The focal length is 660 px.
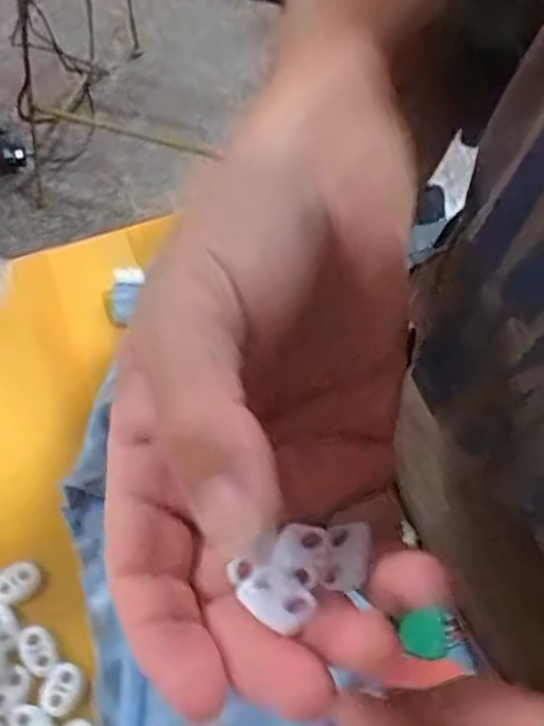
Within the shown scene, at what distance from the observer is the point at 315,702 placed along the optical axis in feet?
0.39

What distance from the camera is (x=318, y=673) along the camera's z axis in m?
0.12

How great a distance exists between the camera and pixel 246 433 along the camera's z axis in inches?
5.23

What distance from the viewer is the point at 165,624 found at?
13.7cm

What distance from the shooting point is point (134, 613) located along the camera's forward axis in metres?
0.14

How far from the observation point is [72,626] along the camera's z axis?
0.948ft

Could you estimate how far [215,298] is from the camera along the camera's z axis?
0.15 m

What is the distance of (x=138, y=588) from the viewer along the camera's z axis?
0.473ft
